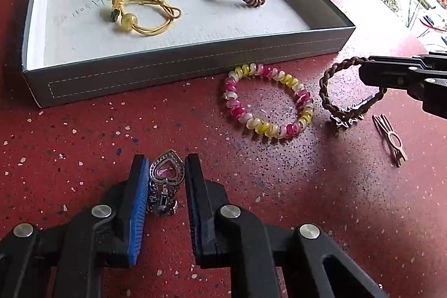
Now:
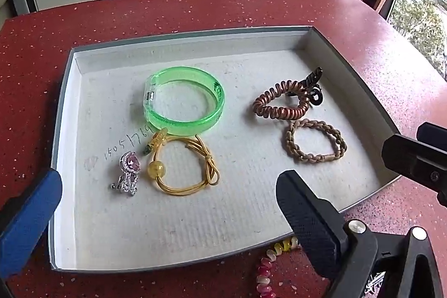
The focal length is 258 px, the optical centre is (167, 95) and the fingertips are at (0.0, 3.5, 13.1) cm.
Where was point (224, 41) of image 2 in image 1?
out of view
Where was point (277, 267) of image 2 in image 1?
[242, 90]
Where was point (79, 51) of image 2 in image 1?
out of view
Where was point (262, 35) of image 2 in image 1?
out of view
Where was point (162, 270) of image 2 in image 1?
[131, 90]
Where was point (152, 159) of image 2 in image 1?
[116, 9]
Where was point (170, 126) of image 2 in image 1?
out of view
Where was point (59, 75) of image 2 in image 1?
out of view
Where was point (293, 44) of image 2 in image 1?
out of view
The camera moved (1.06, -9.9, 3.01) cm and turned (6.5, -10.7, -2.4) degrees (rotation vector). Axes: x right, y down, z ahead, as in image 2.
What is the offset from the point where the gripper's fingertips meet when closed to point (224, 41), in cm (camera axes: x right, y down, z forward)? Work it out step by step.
In image 1: out of view, so can't triangulate
Estimated depth: about 27.9 cm
Right of the camera: about 6.4 cm
Down from the camera: about -6.0 cm
Offset = (right, down, depth) - fingertips = (6.4, -6.0, 27.9) - (0.0, 3.5, 13.1) = (6.4, -9.5, 14.8) cm
Between the fingers? no
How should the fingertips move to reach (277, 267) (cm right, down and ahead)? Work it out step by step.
In image 1: (242, 90)
Lens distortion: too large to triangulate
Estimated depth: about 13.7 cm
Right of the camera: about 7.6 cm
Down from the camera: about 11.8 cm
Offset = (right, down, depth) - fingertips = (7.6, 11.8, 13.7) - (0.0, 3.5, 13.1) = (7.6, 8.3, 0.6) cm
Between the fingers? no
